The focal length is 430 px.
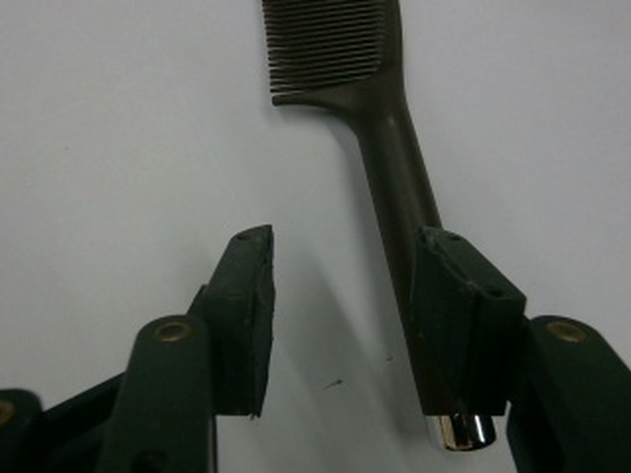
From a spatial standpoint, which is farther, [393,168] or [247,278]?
[393,168]

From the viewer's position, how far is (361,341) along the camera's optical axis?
0.437 ft

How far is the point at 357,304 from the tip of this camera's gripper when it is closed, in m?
0.028

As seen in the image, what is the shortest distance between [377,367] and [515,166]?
8.8 centimetres

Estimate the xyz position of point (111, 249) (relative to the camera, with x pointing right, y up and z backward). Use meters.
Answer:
(-0.064, -0.004, -0.132)

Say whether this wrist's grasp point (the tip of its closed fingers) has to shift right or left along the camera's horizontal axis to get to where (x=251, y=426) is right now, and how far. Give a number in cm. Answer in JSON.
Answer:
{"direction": "left", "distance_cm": 2.6}

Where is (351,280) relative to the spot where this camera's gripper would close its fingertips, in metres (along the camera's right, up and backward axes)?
(0.005, -0.006, -0.026)

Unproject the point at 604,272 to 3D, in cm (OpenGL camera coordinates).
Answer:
(10.0, -1.3, -14.9)

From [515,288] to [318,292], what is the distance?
7.1 cm

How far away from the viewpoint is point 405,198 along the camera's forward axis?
0.133 m

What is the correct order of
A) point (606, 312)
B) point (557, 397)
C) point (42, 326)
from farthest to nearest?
point (606, 312) → point (42, 326) → point (557, 397)

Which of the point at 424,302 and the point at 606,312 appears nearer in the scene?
the point at 424,302

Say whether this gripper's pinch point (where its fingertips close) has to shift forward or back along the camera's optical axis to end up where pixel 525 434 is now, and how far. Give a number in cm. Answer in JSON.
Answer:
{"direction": "back", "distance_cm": 4.5}

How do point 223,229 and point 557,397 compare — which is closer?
point 557,397

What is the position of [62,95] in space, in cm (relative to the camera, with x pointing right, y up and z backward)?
(-8.6, 4.8, -14.3)

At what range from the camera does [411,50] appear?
0.537 ft

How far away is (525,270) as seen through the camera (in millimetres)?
145

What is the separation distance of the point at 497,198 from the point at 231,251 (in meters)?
0.105

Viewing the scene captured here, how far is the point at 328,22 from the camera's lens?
155 mm

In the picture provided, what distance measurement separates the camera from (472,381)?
77mm

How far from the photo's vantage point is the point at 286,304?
0.134 metres

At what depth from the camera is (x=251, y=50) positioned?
156 mm

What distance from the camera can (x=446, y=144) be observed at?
15.5 cm

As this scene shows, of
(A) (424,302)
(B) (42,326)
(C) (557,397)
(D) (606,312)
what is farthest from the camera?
(D) (606,312)

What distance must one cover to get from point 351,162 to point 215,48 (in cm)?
6.5

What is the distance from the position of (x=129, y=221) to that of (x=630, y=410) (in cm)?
13.0
